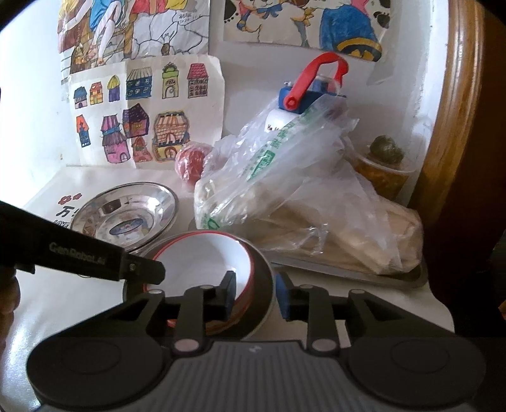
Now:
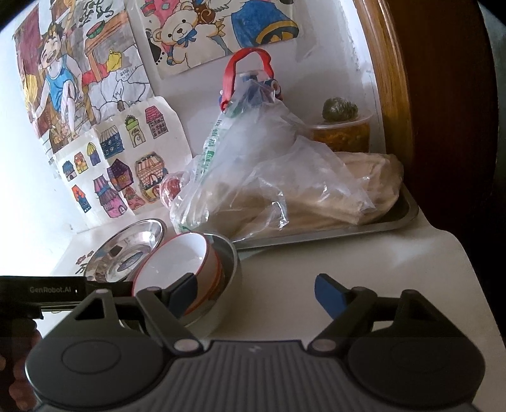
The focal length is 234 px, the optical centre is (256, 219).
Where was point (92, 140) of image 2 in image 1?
[118, 74]
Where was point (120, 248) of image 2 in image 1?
[117, 206]
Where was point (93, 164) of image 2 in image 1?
[110, 100]
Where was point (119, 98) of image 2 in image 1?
[167, 41]
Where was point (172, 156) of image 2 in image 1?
[201, 123]
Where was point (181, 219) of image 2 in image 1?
[211, 210]
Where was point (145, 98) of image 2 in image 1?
[197, 52]
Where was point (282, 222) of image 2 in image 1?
[316, 251]
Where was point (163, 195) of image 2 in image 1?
[181, 163]
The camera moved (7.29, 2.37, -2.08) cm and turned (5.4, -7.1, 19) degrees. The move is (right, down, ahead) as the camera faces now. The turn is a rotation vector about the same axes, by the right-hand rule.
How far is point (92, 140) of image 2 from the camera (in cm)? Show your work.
Same point in image 1: (118, 74)
Lens distortion: too large to triangulate
Depth: about 40.7 cm
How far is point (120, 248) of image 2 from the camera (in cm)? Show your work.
Same point in image 1: (117, 206)
Lens distortion: too large to triangulate
Depth: about 36.1 cm
